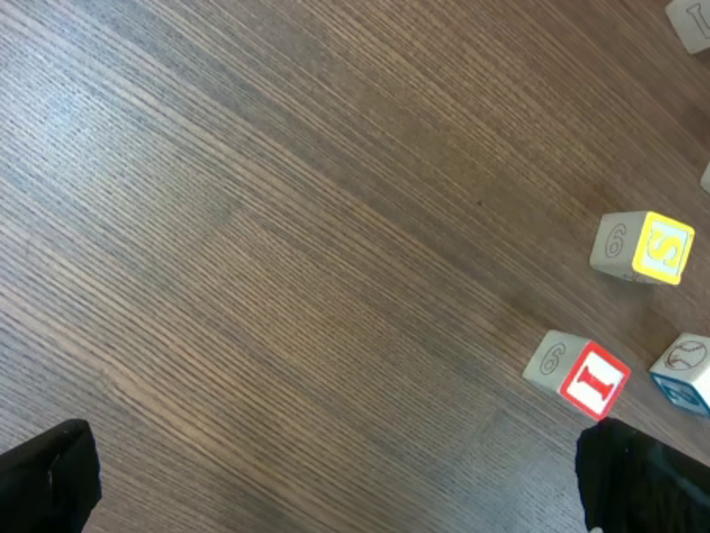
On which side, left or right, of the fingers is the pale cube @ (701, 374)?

right

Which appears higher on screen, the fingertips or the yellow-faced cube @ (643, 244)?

the yellow-faced cube @ (643, 244)

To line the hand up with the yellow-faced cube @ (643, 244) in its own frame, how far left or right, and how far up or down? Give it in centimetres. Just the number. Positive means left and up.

(-14.1, -2.4)

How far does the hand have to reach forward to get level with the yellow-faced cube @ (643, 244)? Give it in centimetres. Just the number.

15.0

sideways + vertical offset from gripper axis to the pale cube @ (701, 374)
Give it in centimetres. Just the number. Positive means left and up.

(-17.8, -8.8)

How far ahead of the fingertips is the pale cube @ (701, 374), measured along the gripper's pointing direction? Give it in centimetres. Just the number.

13.3

